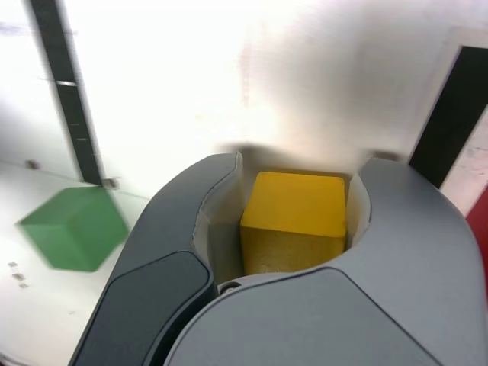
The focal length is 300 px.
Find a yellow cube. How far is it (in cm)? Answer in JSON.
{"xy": [293, 217], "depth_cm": 11.7}
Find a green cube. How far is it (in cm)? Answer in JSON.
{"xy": [78, 226], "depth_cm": 17.8}
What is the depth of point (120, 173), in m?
0.188
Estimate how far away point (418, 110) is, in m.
0.121
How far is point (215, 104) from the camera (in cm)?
14.5
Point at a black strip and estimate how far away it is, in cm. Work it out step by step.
Pixel: (463, 99)
Edges: (434, 106), (475, 124)
Size in the image = sqrt((475 - 434)**2 + (124 - 106)**2) = 45 px
True size ~ 1.8 cm
Depth = focal length * true size / size in the image = 300 * 1.8 / 45 = 12.0 cm
